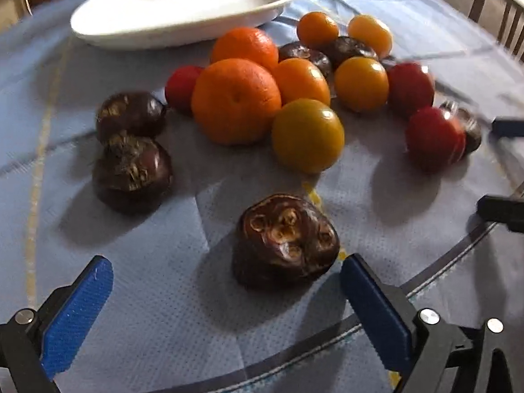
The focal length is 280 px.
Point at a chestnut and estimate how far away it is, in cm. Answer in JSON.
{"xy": [286, 241], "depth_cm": 10.2}
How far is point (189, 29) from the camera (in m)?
0.181
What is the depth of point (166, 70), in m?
0.210
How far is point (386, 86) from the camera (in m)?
0.147
